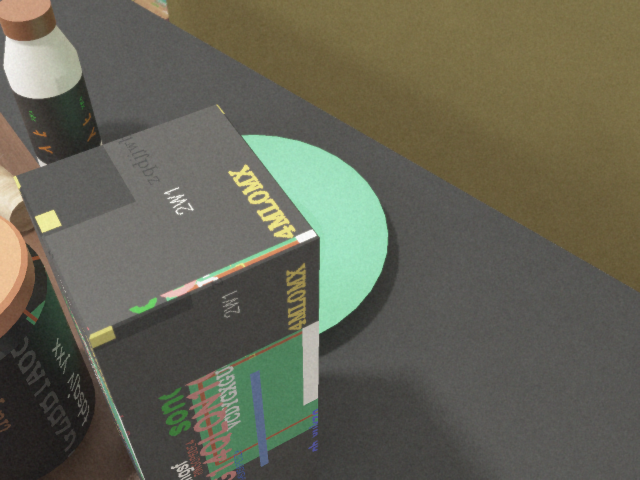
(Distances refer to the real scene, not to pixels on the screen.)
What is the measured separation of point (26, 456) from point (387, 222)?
0.832 feet

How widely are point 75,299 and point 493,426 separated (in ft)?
0.844

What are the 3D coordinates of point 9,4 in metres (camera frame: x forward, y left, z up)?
(0.444, 0.178, 0.135)

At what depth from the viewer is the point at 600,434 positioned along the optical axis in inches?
15.97

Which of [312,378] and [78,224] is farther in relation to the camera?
[312,378]

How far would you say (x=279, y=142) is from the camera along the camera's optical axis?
52.3 cm

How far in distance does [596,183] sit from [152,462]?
1.714ft

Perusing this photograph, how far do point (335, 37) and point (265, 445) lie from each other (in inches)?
22.31

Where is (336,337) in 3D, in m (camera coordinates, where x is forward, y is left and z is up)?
(0.443, -0.009, -0.056)

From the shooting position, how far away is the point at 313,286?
0.853ft

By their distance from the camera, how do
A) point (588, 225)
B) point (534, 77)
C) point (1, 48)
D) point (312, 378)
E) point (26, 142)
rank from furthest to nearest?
point (588, 225) → point (534, 77) → point (1, 48) → point (26, 142) → point (312, 378)

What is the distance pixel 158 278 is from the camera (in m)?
0.231

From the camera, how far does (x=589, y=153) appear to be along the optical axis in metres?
0.673

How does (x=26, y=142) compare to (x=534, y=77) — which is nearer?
(x=26, y=142)

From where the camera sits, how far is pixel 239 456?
0.319m

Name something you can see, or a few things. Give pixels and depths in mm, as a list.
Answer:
- box (189, 298): 229 mm

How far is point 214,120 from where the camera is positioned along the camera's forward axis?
277 millimetres

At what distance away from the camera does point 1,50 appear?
616mm
